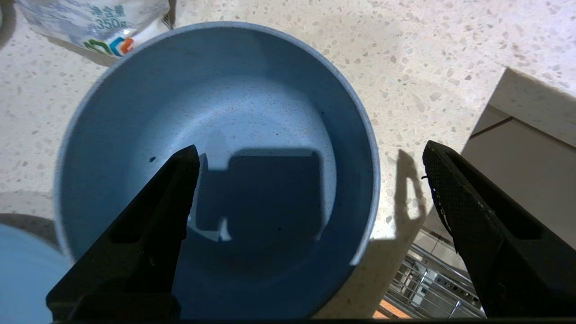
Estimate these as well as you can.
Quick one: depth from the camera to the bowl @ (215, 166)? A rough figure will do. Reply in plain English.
It's about 16 centimeters away.
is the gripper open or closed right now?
The gripper is open.
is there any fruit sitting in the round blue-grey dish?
No, there's no fruit in it.
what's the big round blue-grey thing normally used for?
holding or serving food
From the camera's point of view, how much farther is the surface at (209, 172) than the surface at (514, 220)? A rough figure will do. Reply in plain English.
Depth difference is 8 centimeters.
